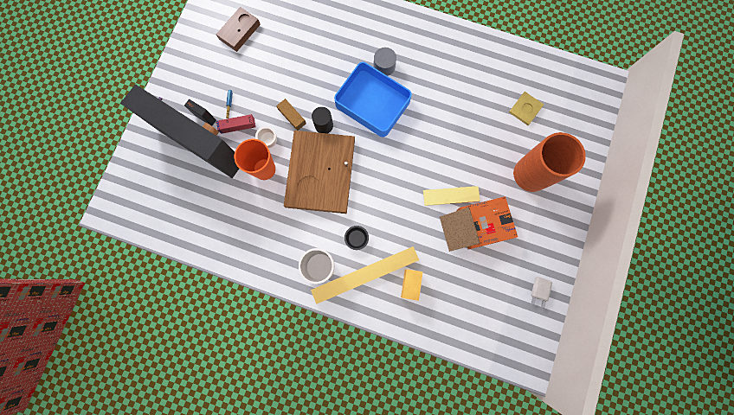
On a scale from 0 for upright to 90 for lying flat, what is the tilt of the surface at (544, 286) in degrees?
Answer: About 89°
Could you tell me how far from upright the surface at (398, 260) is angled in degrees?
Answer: About 90°
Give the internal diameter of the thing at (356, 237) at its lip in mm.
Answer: About 46 millimeters
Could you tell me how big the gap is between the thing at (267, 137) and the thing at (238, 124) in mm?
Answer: About 19 millimeters
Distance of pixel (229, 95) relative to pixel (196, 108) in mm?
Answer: About 90 millimeters
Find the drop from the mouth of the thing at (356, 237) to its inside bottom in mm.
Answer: About 13 millimeters
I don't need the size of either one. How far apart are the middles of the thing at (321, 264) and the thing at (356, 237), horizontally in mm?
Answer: About 101 millimeters
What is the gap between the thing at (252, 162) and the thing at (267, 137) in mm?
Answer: About 20 millimeters
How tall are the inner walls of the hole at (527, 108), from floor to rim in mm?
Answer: About 4 millimeters
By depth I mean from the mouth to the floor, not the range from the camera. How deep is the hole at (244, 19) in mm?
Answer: About 5 millimeters
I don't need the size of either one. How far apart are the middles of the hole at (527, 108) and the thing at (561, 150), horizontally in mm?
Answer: About 155 millimeters
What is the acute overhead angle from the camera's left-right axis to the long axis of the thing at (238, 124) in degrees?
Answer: About 11°
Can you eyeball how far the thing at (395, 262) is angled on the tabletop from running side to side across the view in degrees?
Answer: About 23°
